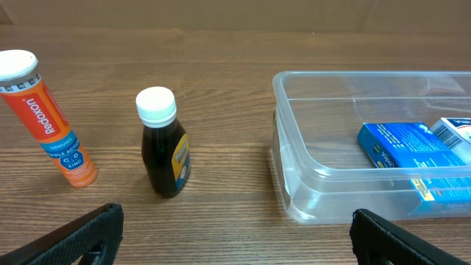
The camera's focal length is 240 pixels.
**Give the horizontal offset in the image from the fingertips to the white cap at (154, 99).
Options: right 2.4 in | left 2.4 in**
left 2.4 in

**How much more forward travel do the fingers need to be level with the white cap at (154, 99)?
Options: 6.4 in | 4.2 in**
4.2 in

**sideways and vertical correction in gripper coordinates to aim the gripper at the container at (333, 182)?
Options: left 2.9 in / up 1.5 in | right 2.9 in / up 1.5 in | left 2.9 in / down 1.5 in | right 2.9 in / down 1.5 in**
right 2.9 in / down 1.5 in

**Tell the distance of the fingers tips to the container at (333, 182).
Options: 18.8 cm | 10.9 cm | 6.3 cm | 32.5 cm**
10.9 cm

